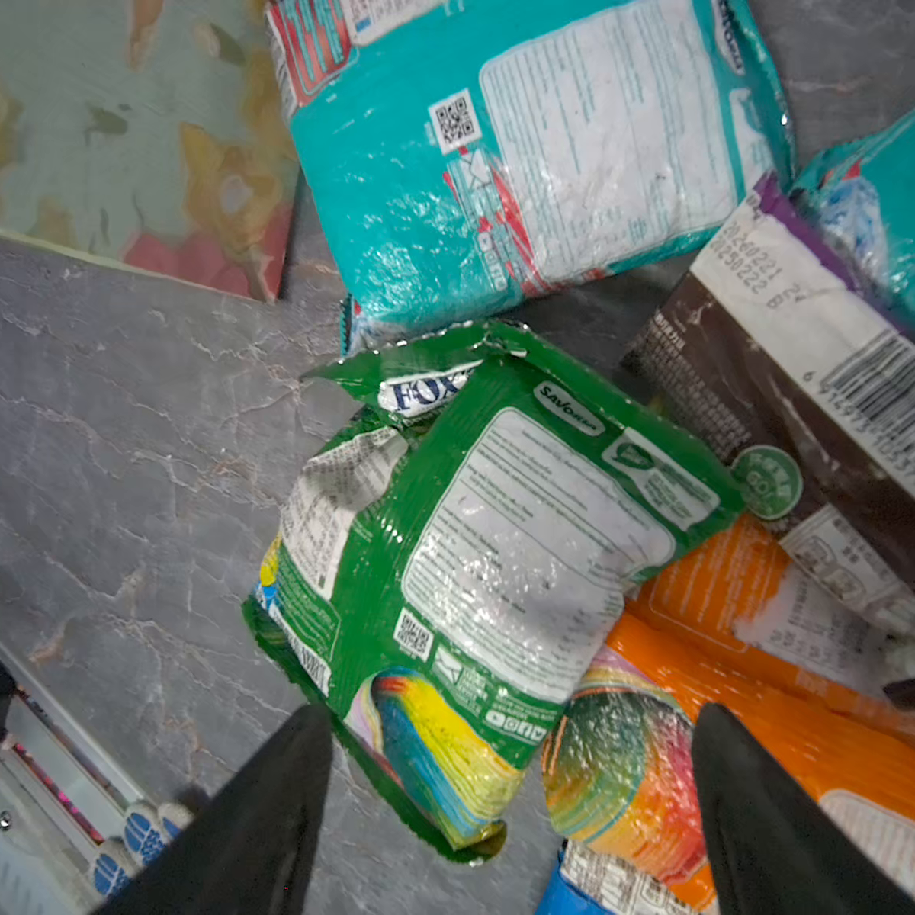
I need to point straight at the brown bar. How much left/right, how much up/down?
right by 0.077 m / up by 0.037 m
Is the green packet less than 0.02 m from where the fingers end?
no
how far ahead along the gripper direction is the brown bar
0.029 m
